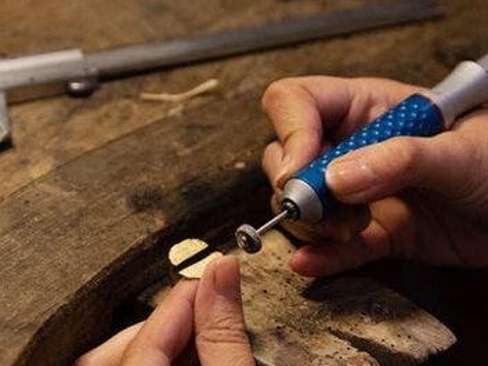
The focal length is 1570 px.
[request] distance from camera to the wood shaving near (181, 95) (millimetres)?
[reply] 708 millimetres
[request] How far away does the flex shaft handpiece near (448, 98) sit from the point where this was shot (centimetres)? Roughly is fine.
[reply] 64 centimetres
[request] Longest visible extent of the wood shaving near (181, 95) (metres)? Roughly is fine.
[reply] 0.03 metres
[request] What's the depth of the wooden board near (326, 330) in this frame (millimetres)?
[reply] 599 millimetres
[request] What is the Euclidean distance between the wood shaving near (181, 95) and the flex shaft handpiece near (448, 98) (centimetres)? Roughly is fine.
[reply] 13 centimetres
